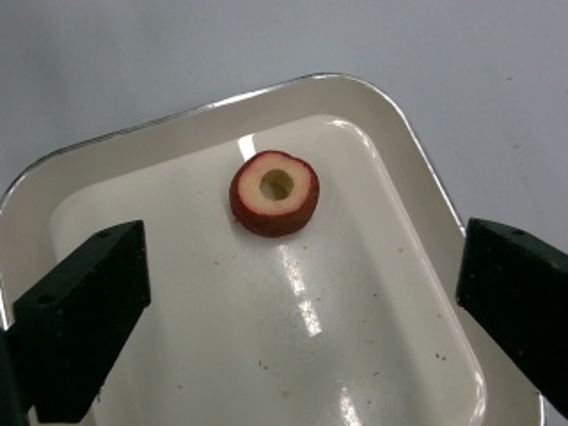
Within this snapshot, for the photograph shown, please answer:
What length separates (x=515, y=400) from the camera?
0.128 meters

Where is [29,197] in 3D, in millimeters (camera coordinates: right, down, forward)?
(-89, -5, 130)

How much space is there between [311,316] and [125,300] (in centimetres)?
7.5

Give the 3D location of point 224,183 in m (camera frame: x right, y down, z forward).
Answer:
(-0.023, -0.011, 0.150)

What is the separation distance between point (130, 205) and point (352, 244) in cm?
8.5

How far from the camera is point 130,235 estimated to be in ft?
0.279

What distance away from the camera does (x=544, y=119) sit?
17.5cm

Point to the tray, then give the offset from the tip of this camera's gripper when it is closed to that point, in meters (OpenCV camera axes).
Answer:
[389, 125], offset (0.036, -0.040, 0.038)

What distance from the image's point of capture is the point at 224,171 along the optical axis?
151 mm

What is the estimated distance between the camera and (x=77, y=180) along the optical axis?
0.140m

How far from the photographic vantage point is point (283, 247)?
145 mm

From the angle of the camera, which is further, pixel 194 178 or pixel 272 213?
pixel 194 178

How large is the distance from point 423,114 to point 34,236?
162 mm

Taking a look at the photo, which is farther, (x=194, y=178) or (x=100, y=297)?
(x=194, y=178)

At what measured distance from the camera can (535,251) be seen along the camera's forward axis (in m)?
0.077

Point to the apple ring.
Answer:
[274,192]

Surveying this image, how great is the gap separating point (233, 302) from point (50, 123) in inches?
4.08

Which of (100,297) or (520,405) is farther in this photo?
(520,405)

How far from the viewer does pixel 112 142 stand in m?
0.135
